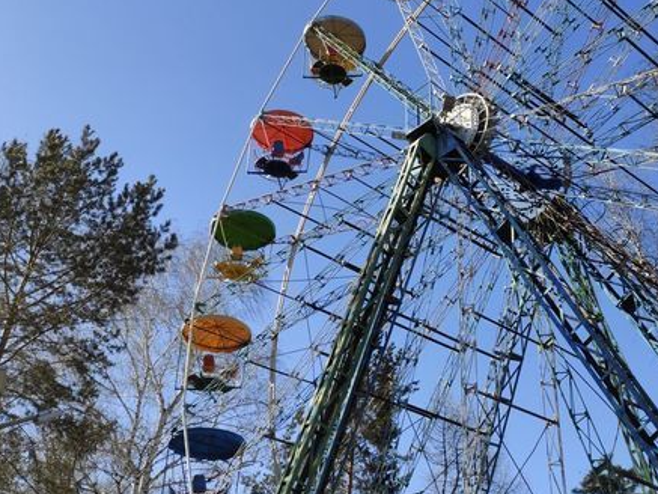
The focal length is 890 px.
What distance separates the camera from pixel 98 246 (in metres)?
16.6

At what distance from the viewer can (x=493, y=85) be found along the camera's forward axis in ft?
37.4

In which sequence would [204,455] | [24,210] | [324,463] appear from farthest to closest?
[24,210] > [204,455] > [324,463]

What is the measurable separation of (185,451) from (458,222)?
185 inches

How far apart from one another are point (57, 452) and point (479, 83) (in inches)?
484

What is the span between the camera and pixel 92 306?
16371 mm

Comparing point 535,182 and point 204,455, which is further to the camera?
point 204,455

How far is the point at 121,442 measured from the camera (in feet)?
62.5

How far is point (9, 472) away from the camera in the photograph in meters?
18.5

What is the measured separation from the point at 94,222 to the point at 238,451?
18.6ft

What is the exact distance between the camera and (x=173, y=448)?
1456 centimetres

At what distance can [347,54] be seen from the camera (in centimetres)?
1299

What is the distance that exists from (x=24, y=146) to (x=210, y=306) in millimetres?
4599

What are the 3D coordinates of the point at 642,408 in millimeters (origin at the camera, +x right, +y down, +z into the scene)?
(2832, 1465, 7927)

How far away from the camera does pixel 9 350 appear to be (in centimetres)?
1584

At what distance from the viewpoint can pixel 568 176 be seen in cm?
1094

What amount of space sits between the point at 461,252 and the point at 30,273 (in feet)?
26.5

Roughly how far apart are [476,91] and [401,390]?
256 inches

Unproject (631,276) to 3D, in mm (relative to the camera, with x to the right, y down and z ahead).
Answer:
(3566, 350, 10266)

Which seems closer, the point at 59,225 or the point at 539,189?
the point at 539,189

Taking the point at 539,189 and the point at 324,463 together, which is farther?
the point at 539,189

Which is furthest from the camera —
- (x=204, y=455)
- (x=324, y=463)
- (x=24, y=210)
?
(x=24, y=210)

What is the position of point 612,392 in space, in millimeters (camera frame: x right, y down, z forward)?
(2617, 1344, 8120)
